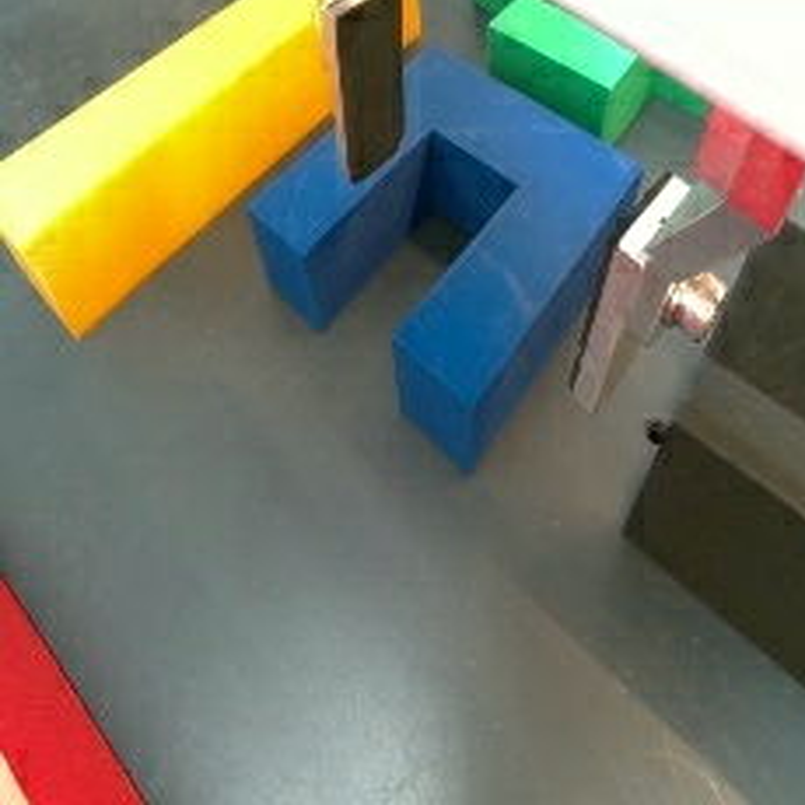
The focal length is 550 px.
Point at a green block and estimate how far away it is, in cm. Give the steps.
Position in the image: (537, 47)
Edge pixels: (494, 21), (638, 107)
Apparent size = sqrt((638 - 494)**2 + (107 - 21)**2) = 168 px
Actual size ~ 7.1 cm
Depth = focal length * actual size / apparent size = 550 * 7.1 / 168 = 23.2 cm
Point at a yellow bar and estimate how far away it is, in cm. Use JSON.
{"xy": [103, 197], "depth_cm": 19.1}
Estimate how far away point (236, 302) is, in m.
0.209
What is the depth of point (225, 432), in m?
0.183
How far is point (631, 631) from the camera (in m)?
0.151
